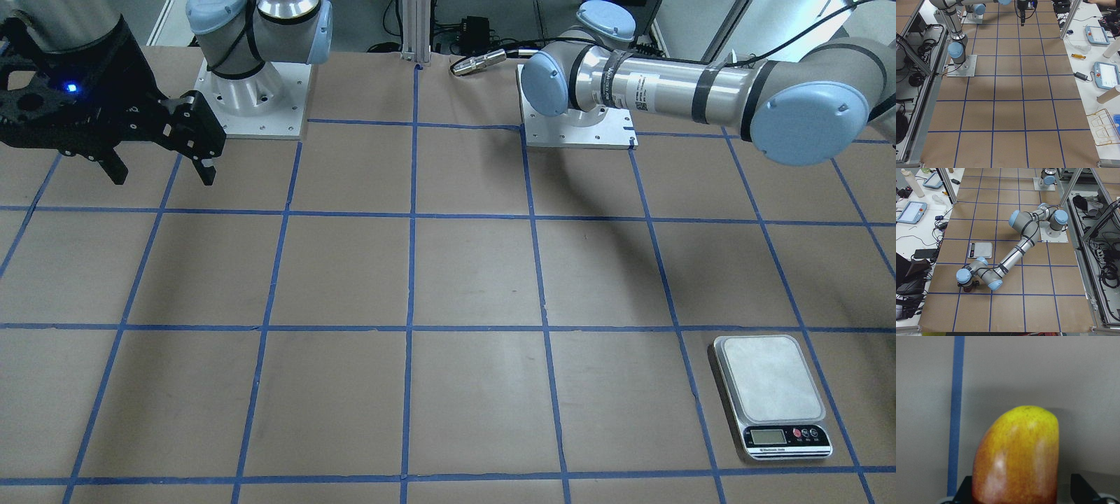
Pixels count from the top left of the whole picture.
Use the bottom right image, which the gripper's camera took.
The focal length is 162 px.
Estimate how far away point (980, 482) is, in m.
0.11
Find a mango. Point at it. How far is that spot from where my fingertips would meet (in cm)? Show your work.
Where the fingertips would meet: at (1021, 478), depth ≈ 16.0 cm
Mango: at (1018, 458), depth ≈ 10.1 cm
Ahead = object depth - fingertip depth = 10.1 - 16.0 = -5.9 cm
Right of the fingertips ≈ -0.6 cm
Down from the fingertips ≈ -3.4 cm
Total distance = sqrt(ahead^2 + right^2 + down^2) = sqrt((-5.9)^2 + (-0.6)^2 + (-3.4)^2) = 6.8 cm
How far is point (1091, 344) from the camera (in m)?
0.14
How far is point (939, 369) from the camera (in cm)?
15.8
